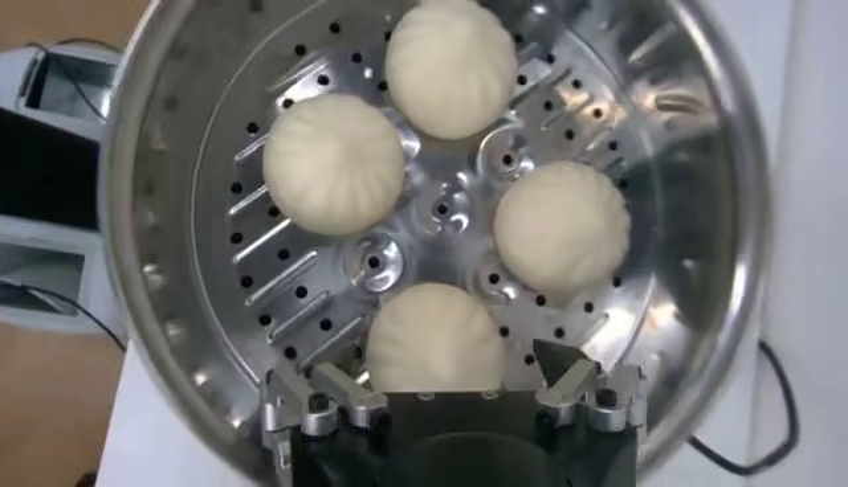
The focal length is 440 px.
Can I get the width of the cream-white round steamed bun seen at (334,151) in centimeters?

~7.0 cm.

